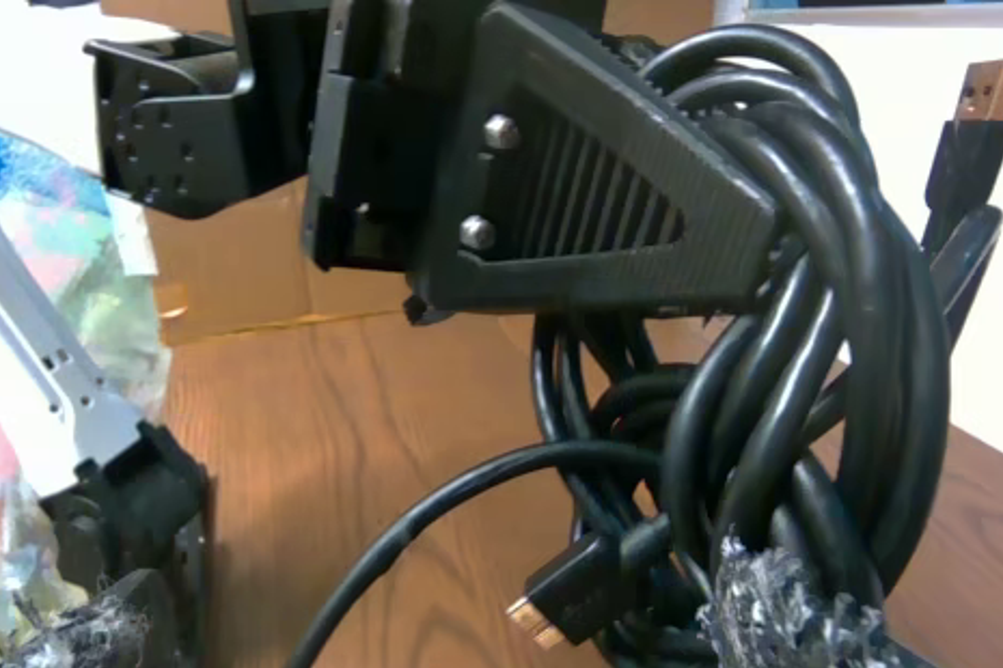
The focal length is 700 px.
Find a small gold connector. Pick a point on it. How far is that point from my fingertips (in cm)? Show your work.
Where the fingertips would meet: pixel (421, 641), depth ≈ 9.5 cm
Small gold connector: pixel (993, 76), depth ≈ 14.9 cm
Forward = object depth - fingertip depth = 14.9 - 9.5 = 5.4 cm
Right of the fingertips ≈ 12.3 cm
Down from the fingertips ≈ -10.1 cm
Distance = √(forward² + right² + down²) = √(5.4² + 12.3² + (-10.1)²) = 16.8 cm
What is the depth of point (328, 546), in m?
0.61
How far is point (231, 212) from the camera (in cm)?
94.5
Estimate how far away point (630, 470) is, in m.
0.14
